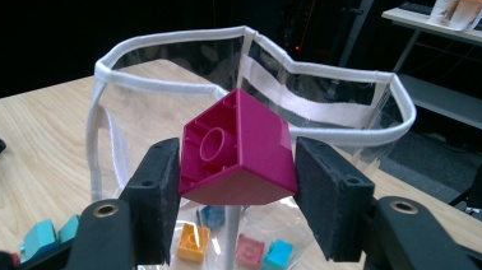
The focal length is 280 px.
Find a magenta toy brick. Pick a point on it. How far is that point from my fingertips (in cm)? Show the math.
Where the fingertips would meet: at (237, 155), depth ≈ 11.2 cm
Magenta toy brick: at (248, 255), depth ≈ 32.1 cm
Forward = object depth - fingertip depth = 32.1 - 11.2 = 20.9 cm
Right of the fingertips ≈ 2.9 cm
Down from the fingertips ≈ 12.9 cm
Distance = sqrt(forward^2 + right^2 + down^2) = sqrt(20.9^2 + 2.9^2 + 12.9^2) = 24.7 cm
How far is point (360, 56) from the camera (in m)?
1.873
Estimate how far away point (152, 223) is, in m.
0.071
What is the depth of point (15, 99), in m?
0.517
